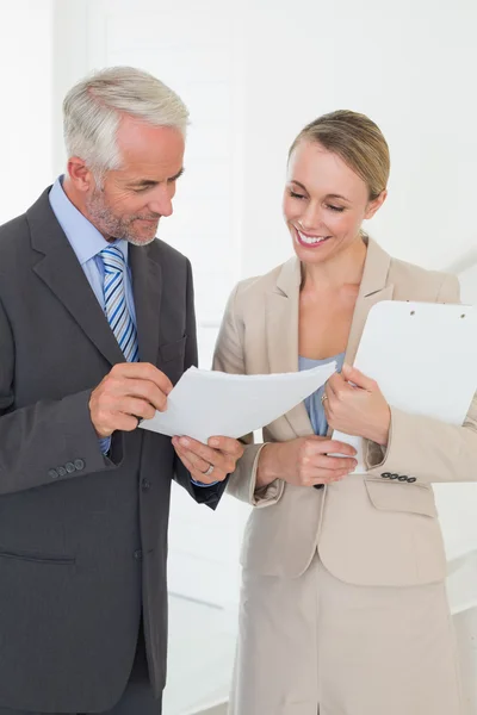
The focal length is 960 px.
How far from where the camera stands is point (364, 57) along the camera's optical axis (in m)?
3.68

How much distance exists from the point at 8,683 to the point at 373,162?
123cm

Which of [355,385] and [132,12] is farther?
[132,12]

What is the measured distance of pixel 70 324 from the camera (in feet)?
5.74

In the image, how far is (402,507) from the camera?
6.28 feet

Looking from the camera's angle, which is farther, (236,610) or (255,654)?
(236,610)

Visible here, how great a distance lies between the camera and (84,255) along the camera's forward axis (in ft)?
5.97

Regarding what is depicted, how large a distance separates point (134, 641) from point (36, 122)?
3.04 m

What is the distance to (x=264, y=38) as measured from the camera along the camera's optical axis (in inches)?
156

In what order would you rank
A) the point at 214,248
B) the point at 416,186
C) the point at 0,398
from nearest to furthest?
1. the point at 0,398
2. the point at 416,186
3. the point at 214,248

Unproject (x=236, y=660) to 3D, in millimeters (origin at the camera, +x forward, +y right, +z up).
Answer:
(2068, -4, -657)

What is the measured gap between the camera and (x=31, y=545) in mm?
1751

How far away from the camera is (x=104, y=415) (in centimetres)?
160

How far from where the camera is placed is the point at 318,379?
1554 mm

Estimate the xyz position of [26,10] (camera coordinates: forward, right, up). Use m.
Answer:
(4.25, -0.94, 1.55)

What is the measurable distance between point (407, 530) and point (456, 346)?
408mm

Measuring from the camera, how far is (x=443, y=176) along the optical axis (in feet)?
11.4

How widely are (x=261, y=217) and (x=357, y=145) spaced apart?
84.8 inches

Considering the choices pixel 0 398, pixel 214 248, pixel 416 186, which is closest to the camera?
pixel 0 398

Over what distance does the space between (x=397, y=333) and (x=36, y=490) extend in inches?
28.5

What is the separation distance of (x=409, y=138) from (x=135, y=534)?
2221mm

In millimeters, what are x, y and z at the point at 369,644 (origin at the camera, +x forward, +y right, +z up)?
(1882, 257, -565)

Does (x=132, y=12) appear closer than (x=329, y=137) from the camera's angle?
No
